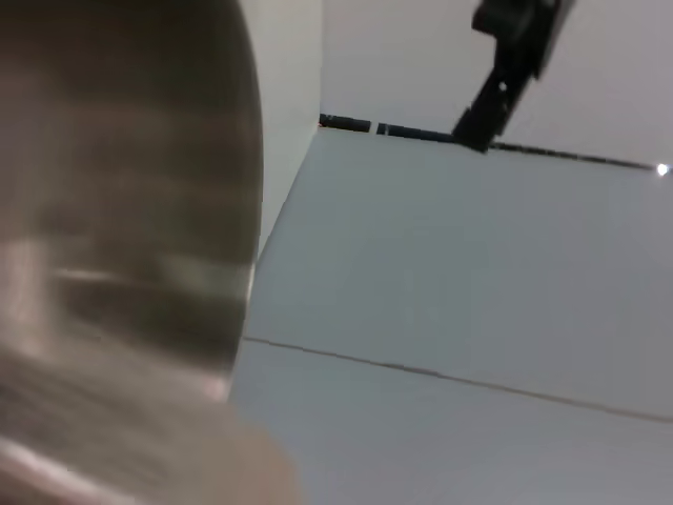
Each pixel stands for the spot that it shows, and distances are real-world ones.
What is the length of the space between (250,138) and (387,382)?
0.341 metres

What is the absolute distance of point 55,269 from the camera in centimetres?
27.2

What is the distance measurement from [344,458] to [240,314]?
0.801 feet

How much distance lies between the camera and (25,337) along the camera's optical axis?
0.868 ft

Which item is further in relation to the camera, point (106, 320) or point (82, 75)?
point (106, 320)

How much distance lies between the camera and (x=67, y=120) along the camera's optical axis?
9.80 inches

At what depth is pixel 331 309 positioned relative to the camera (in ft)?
2.050

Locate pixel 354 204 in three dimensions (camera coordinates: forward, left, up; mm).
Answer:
(759, -14, 59)

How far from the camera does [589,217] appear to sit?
746mm

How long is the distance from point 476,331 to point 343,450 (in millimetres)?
180

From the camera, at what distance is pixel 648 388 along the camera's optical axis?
0.563 m

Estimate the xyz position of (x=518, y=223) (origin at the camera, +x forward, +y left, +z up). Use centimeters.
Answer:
(73.4, -20.2, 3.5)

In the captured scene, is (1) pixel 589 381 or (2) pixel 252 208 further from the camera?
(1) pixel 589 381

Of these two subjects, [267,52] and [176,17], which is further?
[267,52]

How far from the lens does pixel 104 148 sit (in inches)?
10.32

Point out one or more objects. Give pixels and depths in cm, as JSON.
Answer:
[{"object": "thin dark strip", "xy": [421, 134], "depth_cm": 87.1}]

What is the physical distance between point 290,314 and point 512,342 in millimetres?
212

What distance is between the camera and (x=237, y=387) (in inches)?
21.80
